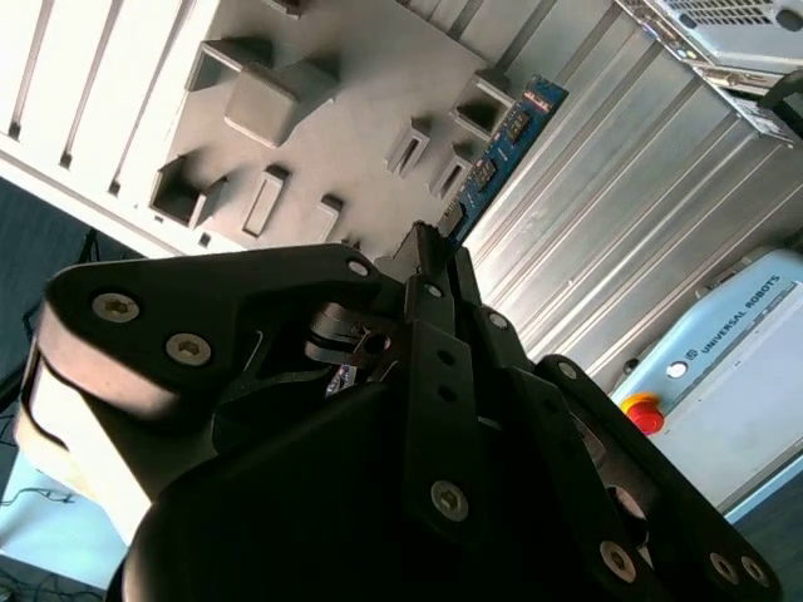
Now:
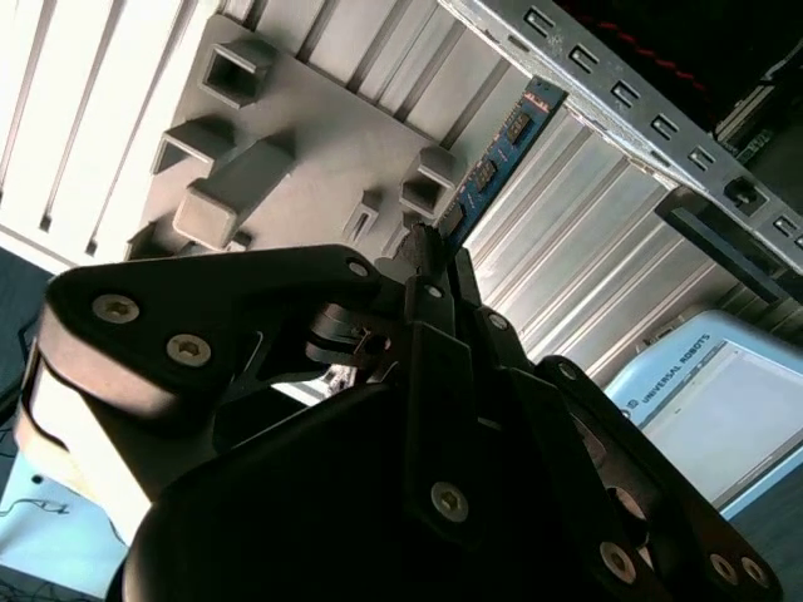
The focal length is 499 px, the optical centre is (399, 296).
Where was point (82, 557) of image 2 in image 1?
[87, 548]
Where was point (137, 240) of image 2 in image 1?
[167, 170]
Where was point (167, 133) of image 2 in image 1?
[205, 43]
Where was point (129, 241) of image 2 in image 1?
[160, 170]
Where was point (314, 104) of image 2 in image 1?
[361, 20]
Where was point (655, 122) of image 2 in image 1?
out of view
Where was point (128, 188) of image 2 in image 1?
[156, 119]
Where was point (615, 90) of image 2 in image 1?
out of view
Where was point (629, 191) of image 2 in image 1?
[694, 120]
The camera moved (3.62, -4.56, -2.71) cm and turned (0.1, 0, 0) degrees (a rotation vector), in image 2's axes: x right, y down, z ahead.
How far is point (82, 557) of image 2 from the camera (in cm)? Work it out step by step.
Match in image 1: (87, 548)
Lens distortion: small
Corrected for the turn = (87, 548) rotated by (-0.1, 0, 0) degrees = (87, 549)
Disparity in y = 549 − 557 = -8 px, too small to triangulate
Depth by eye ≈ 180.8 cm
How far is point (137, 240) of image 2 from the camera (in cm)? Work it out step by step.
Match in image 1: (167, 170)
Lens distortion: small
Corrected for the turn = (167, 170) rotated by (-0.1, 0, 0) degrees = (167, 171)
Disparity in y = 171 − 240 = -69 px
Pixels from centre = 171 − 296 = -125 px
Depth = (focal length × move down − pixels from centre × move ahead) / disparity = (499 × (-4.56) − (-125) × (-2.71)) / (-69) = (-2275.44 − 338.75) / (-69) = -2614.19 / (-69) = 37.9 cm
